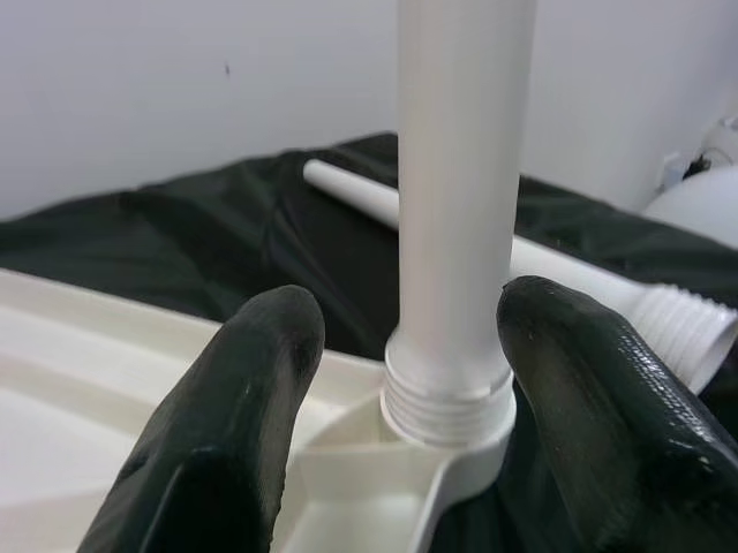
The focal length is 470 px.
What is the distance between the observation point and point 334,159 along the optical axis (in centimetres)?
51.1

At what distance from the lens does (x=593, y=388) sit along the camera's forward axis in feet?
0.215

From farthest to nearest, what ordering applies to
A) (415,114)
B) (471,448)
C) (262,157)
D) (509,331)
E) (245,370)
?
1. (262,157)
2. (471,448)
3. (415,114)
4. (509,331)
5. (245,370)

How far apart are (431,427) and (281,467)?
4.27 inches

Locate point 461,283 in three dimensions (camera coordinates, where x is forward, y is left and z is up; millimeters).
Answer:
(149, -28, -3)

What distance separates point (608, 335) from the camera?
70 millimetres

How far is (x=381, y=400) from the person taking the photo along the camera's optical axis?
19.2 cm

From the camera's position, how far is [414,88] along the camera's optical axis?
5.11 inches

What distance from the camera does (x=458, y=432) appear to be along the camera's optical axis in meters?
0.170

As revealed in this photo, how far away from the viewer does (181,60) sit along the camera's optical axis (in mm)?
416

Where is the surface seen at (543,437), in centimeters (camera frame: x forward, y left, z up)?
(8.4, -3.0, -2.9)

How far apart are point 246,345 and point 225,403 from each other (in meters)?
0.012

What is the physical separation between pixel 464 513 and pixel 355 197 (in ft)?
0.936

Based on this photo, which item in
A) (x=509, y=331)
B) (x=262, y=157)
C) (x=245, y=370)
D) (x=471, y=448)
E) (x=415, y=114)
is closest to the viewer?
(x=245, y=370)

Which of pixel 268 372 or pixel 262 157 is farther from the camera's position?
pixel 262 157

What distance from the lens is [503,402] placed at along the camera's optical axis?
17.0cm

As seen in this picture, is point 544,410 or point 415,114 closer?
point 544,410

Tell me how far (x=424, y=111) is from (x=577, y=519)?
0.103 meters

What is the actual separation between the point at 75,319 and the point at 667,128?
973mm

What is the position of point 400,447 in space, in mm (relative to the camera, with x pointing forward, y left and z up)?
(176, -10, -65)

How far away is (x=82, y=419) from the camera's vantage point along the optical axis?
0.693 ft

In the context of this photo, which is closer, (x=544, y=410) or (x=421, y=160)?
(x=544, y=410)

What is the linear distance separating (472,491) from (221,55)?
42.1 cm
